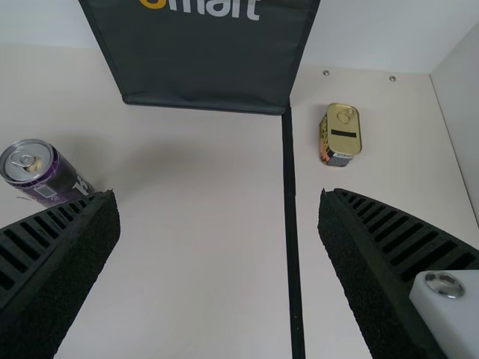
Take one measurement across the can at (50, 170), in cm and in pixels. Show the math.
Actual size ~ 5.3 cm
Edge pixels: (27, 194), (64, 157)
Size in the image = sqrt((64 - 27)**2 + (194 - 157)**2) = 52 px
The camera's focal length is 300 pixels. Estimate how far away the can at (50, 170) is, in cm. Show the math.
Depth = focal length * actual size / size in the image = 300 * 5.3 / 52 = 30.6 cm
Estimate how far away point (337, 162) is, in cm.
48.7
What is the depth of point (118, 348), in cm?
36.5
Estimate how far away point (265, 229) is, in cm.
44.7
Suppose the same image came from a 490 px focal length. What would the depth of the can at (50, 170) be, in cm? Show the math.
Depth = focal length * actual size / size in the image = 490 * 5.3 / 52 = 49.9 cm
